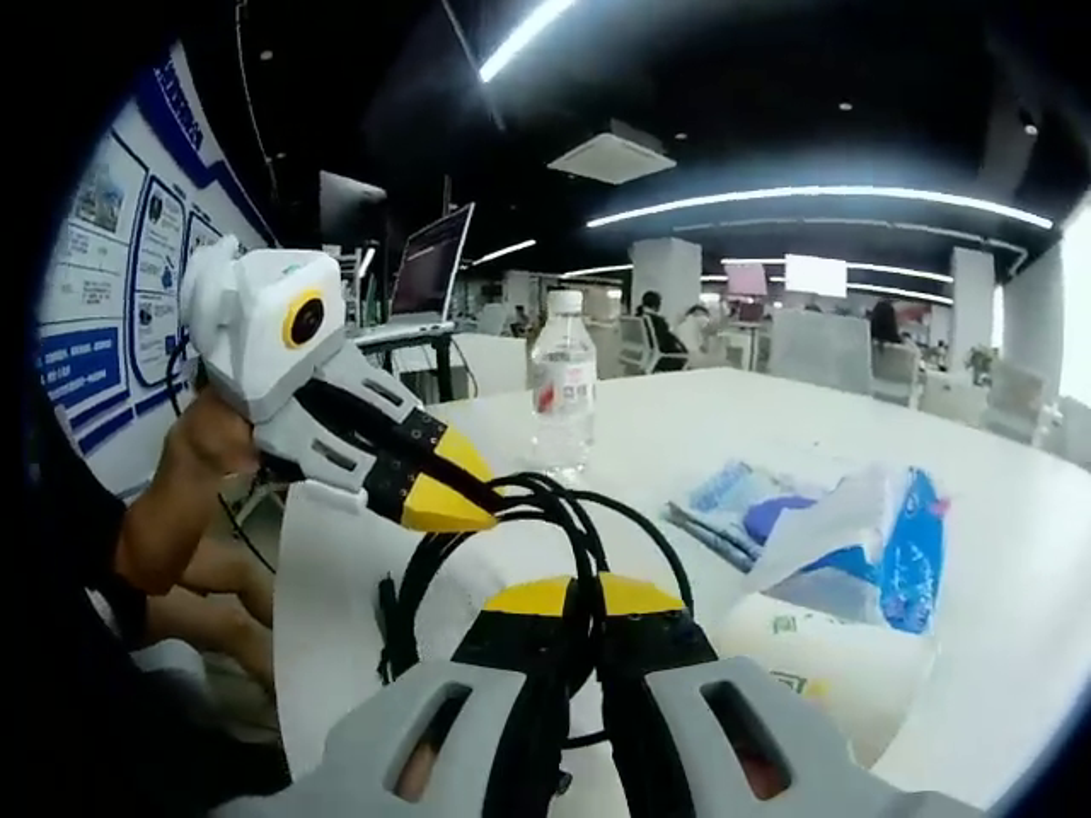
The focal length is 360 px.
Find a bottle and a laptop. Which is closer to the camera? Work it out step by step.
Bottle: pixel (563, 357), depth ≈ 31.2 cm
Laptop: pixel (430, 259), depth ≈ 68.3 cm
Comparison: 31.2 < 68.3
Closer to the camera: bottle
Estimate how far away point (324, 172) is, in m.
0.971
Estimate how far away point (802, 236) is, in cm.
370.6
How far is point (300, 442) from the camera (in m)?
0.130
